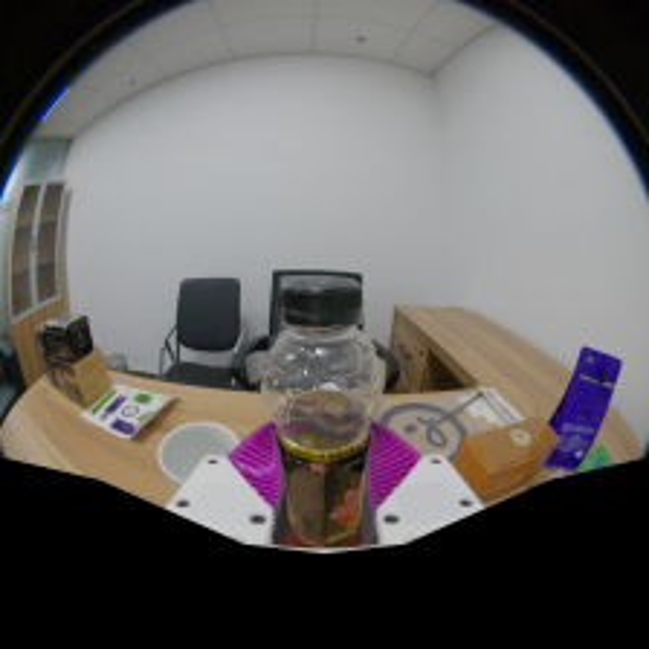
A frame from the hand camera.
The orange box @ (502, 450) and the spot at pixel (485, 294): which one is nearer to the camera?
the orange box @ (502, 450)
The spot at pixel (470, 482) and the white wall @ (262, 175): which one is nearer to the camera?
the spot at pixel (470, 482)
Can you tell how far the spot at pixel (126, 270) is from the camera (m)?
about 1.404 metres
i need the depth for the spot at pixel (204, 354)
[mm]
about 1518 millimetres
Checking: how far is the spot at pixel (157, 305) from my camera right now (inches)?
about 59.1 inches
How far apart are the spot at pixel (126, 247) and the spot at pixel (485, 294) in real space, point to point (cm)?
about 234.0 centimetres
